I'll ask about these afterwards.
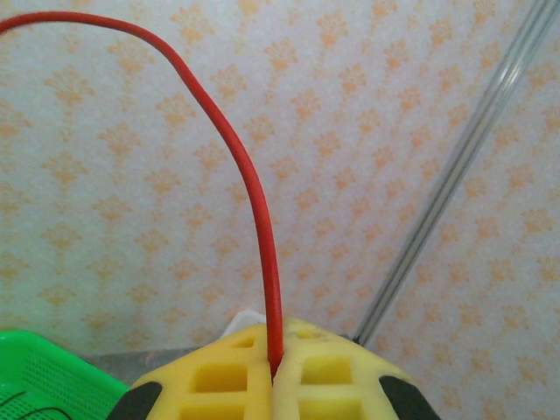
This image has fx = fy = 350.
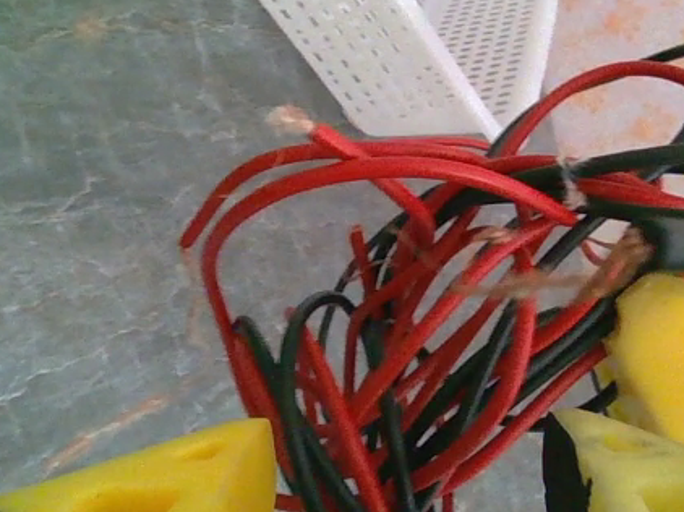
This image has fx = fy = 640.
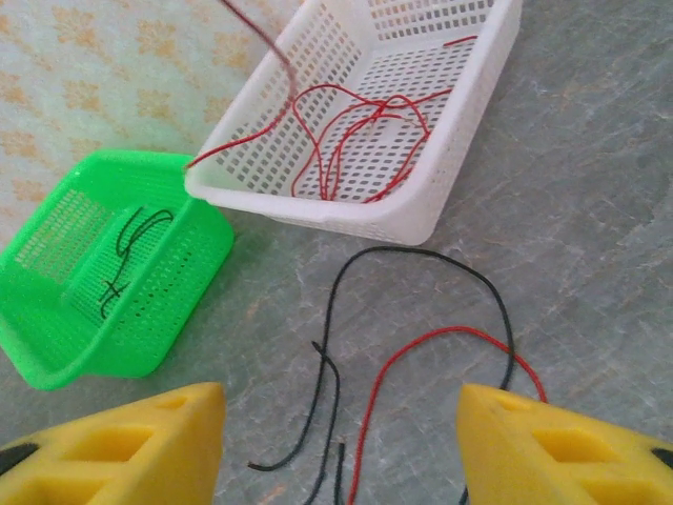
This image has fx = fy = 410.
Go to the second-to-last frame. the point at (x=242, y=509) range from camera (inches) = 3.2
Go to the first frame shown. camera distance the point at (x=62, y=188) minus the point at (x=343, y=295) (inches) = -15.3
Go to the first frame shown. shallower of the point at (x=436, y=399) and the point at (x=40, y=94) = point at (x=40, y=94)
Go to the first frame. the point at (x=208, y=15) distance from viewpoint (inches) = 19.0
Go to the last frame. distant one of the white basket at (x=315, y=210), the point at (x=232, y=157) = point at (x=232, y=157)
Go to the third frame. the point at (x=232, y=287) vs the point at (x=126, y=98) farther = point at (x=126, y=98)
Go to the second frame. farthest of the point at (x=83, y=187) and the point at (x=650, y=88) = point at (x=650, y=88)
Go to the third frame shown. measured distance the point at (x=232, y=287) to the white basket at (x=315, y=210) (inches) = 8.1
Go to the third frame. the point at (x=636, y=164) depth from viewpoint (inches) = 11.8
